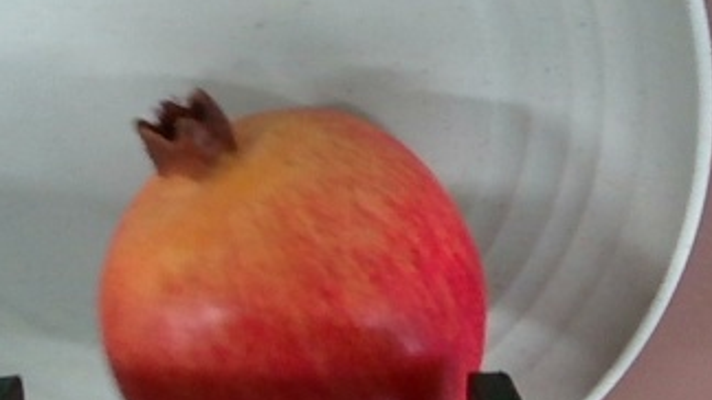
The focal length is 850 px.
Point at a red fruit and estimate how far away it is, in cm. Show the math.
Pixel: (291, 304)
Opposite edges: (104, 265), (480, 358)
Span in pixels = √((480 − 104)² + (358 − 265)²) = 387 px
True span ≈ 7.4 cm
Distance = focal length × true span ÷ span in pixels = 850 × 7.4 ÷ 387 = 16.3 cm
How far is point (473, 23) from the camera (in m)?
0.186
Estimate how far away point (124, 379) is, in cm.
16.1
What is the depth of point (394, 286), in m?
0.152
